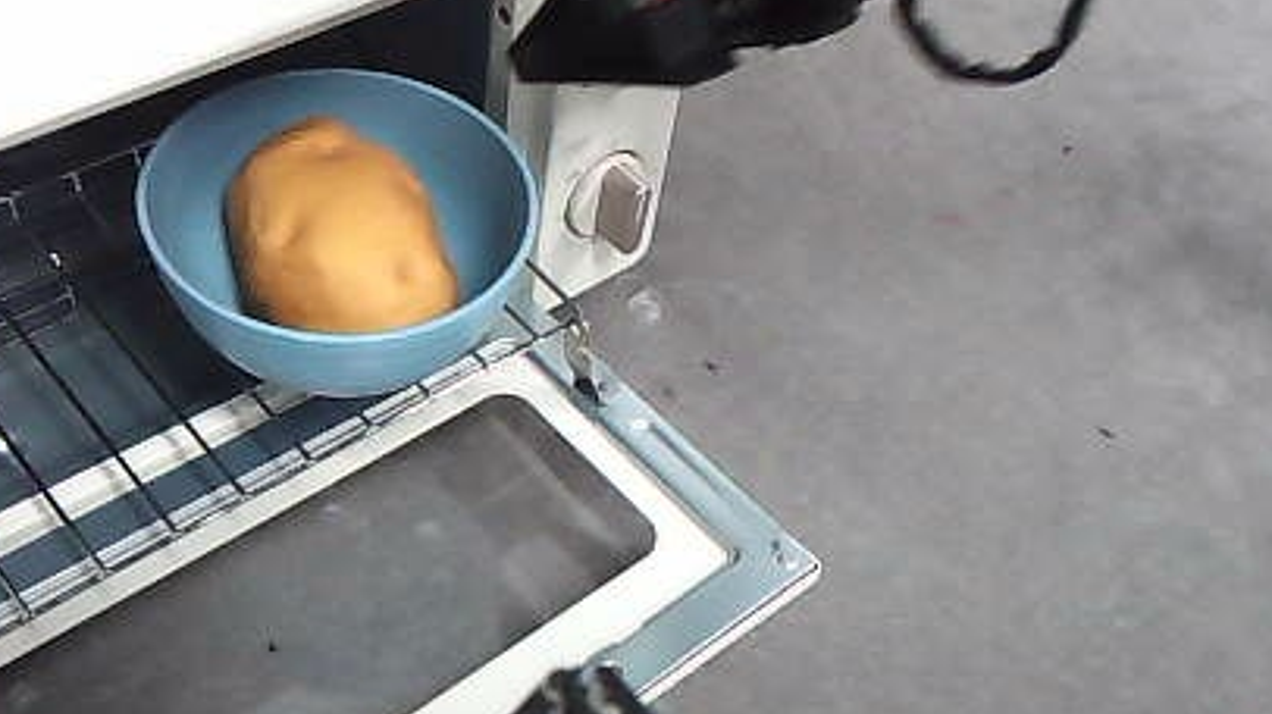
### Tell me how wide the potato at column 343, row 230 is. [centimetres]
6.5 cm

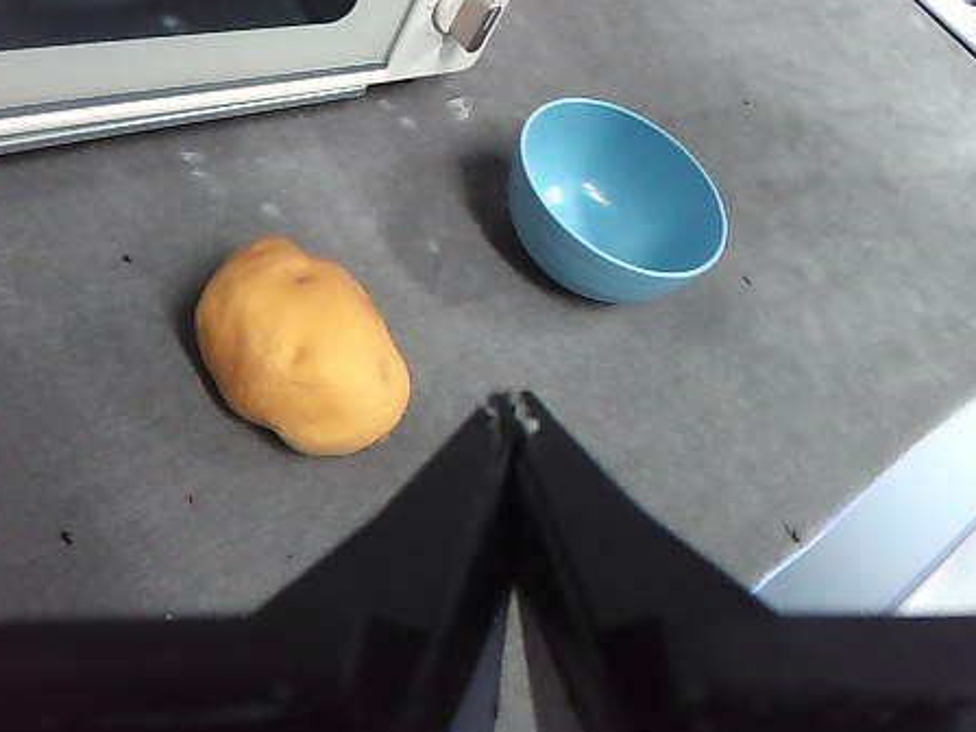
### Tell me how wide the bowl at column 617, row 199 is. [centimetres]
11.9 cm

